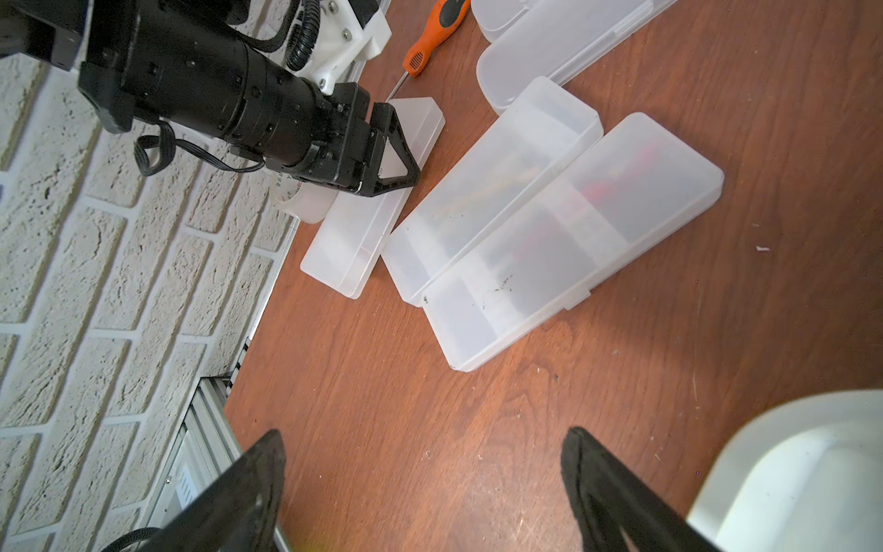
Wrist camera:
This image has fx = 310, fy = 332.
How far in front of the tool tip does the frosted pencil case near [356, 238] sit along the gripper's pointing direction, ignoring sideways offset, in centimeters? 23.5cm.
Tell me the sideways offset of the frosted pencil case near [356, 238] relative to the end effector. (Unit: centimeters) Left 7.4cm.
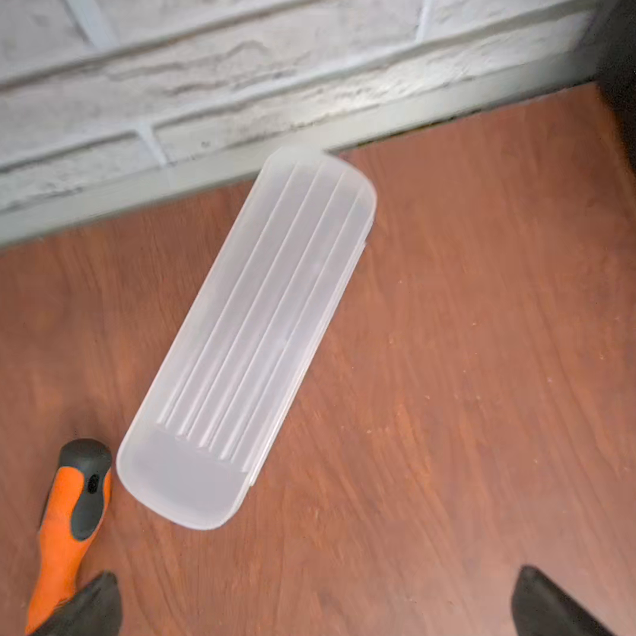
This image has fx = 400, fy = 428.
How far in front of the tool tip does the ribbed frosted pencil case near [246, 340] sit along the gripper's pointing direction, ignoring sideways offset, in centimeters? 16.9cm.
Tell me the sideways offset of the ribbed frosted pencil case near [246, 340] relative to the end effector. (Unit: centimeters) Left 4.7cm.
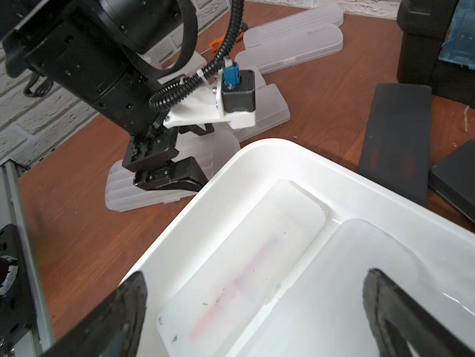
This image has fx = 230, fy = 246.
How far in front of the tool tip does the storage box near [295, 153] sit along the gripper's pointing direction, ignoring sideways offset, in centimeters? 16.3cm.
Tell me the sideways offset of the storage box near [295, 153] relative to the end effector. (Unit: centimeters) Right 3.9cm.
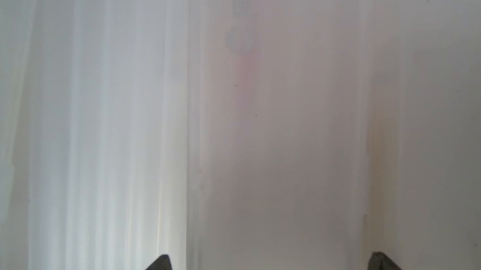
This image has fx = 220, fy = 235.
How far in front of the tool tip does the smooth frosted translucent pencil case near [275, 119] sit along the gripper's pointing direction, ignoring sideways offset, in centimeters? 3.5cm.
